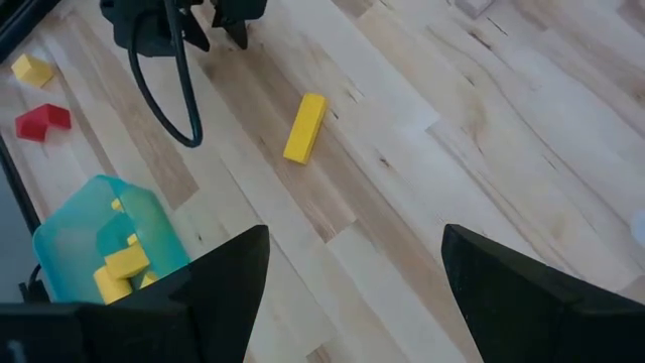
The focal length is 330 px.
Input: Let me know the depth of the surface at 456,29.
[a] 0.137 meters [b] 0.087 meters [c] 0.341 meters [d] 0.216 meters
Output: c
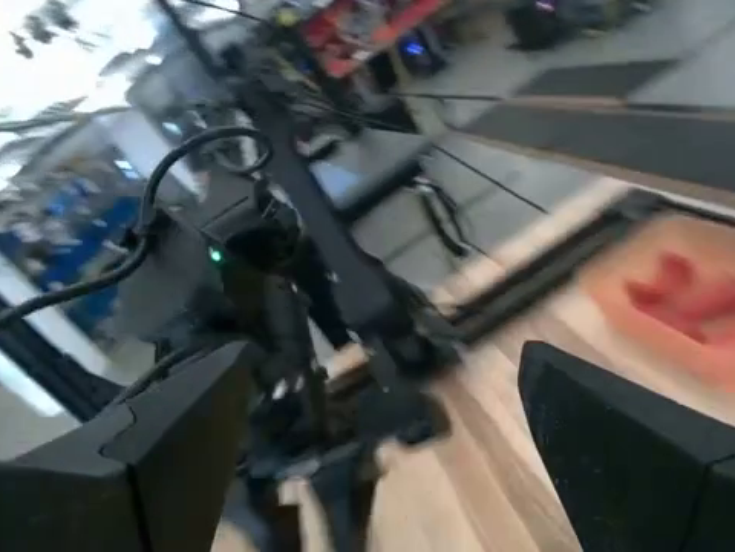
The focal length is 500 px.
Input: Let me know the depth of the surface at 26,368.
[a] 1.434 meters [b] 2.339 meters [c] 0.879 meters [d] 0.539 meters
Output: d
